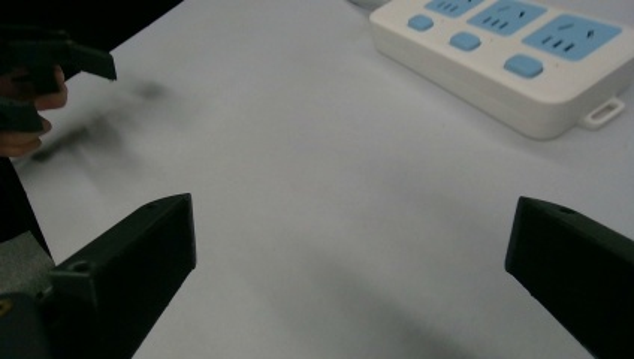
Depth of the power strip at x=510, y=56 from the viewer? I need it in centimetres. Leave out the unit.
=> 18.4
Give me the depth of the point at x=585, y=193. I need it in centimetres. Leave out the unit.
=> 15.3
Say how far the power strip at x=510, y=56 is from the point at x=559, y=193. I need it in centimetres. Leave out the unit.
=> 8.2
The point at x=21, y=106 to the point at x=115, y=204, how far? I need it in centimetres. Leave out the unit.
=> 9.2
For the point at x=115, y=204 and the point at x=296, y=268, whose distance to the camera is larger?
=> point at x=115, y=204
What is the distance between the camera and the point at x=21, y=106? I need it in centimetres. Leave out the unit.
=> 22.8
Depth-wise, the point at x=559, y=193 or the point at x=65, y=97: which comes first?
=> point at x=559, y=193
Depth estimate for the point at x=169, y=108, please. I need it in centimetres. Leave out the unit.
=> 33.3
